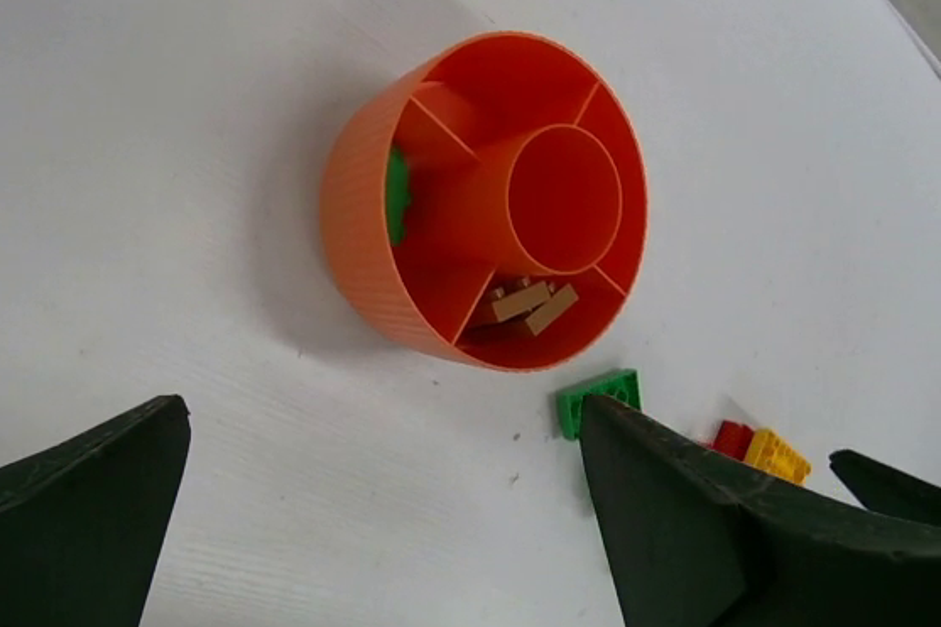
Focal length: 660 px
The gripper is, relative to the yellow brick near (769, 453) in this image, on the left.
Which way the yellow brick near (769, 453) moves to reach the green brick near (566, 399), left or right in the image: left.
